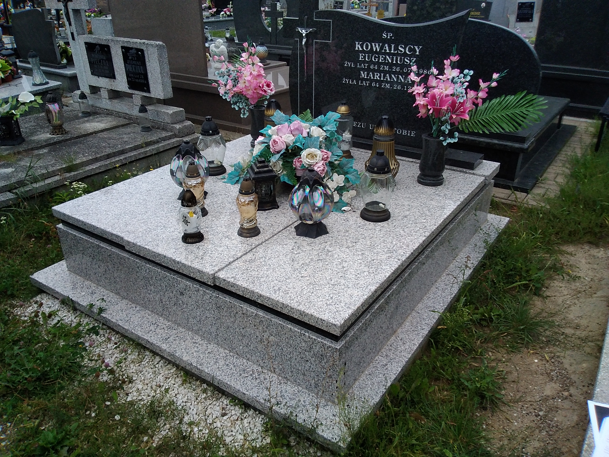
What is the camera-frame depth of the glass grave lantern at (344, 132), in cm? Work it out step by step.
Opposite edges: (343, 101), (346, 158)
Actual size parallel to the image plane ≈ 35.2 cm
Apparent size = √((346 − 343)² + (158 − 101)²) = 57 px
Focal length ≈ 510 px
Distance from the camera = focal length × actual size ÷ apparent size = 510 × 35.2 ÷ 57 = 314.9 cm
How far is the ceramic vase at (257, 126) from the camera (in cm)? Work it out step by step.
Opposite edges: (253, 105), (253, 147)
Actual size parallel to the image plane ≈ 30.2 cm
Apparent size = 147 − 105 = 42 px
Distance from the camera = focal length × actual size ÷ apparent size = 510 × 30.2 ÷ 42 = 366.7 cm
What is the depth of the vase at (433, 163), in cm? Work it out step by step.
Opposite edges: (430, 133), (424, 185)
Actual size parallel to the image plane ≈ 28.5 cm
Apparent size = √((430 − 424)² + (185 − 133)²) = 52 px
Distance from the camera = focal length × actual size ÷ apparent size = 510 × 28.5 ÷ 52 = 279.5 cm
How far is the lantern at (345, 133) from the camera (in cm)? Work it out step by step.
Opposite edges: (343, 101), (347, 158)
Actual size parallel to the image plane ≈ 35.0 cm
Apparent size = √((347 − 343)² + (158 − 101)²) = 57 px
Distance from the camera = focal length × actual size ÷ apparent size = 510 × 35.0 ÷ 57 = 313.2 cm
